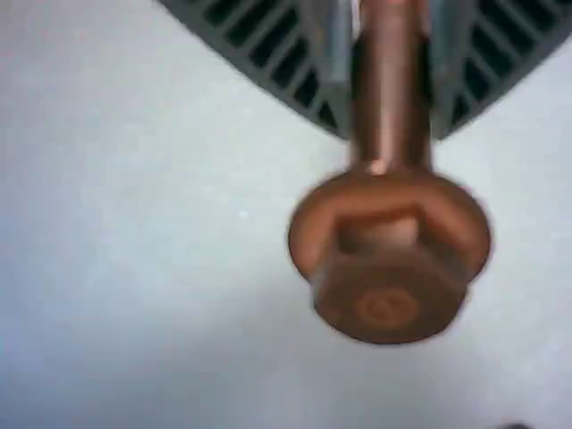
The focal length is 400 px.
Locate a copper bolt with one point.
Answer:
(389, 259)

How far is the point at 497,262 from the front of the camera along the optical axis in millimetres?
162

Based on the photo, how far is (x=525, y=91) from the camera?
131 mm
